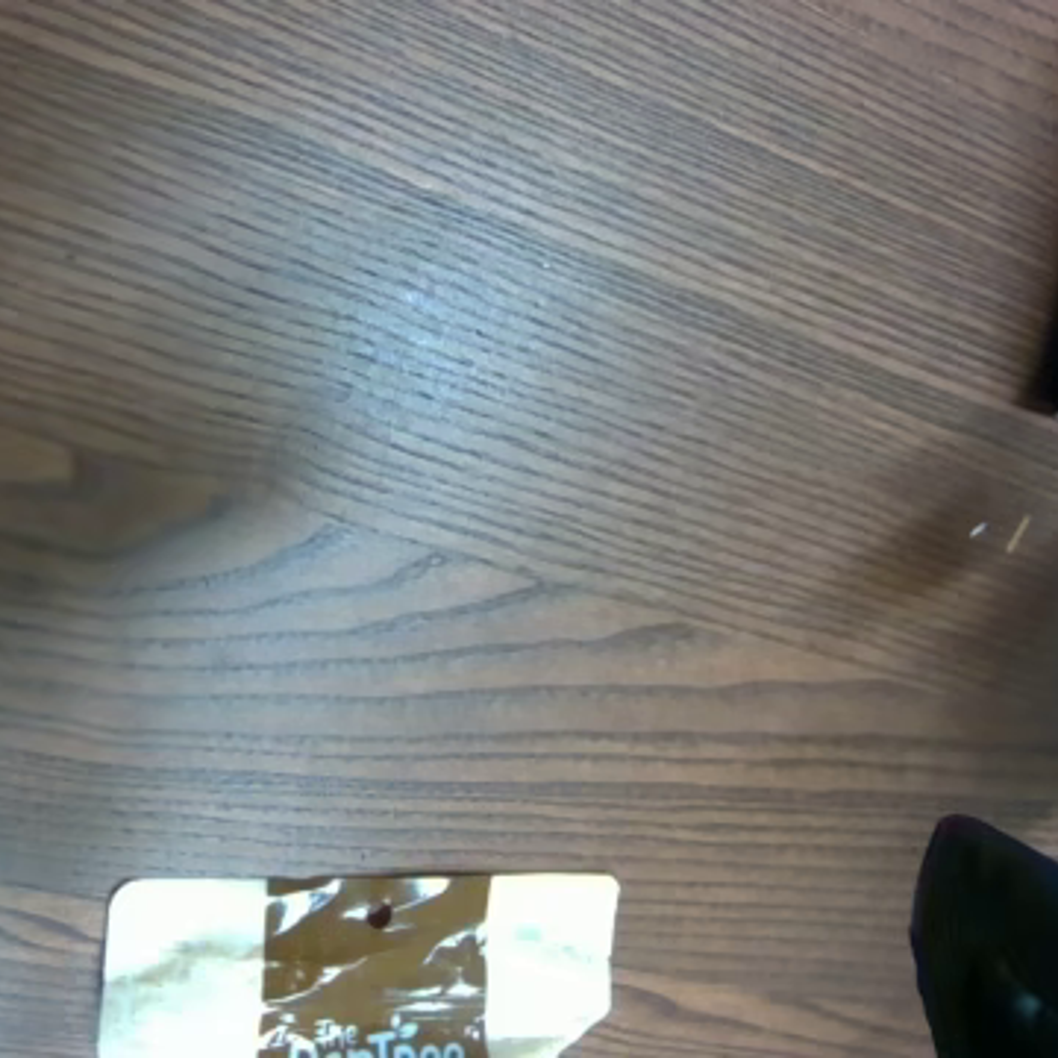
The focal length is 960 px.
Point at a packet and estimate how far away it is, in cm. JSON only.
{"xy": [424, 965], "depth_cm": 30.0}
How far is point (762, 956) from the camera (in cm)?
33.4
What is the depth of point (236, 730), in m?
0.27
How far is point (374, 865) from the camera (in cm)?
28.8
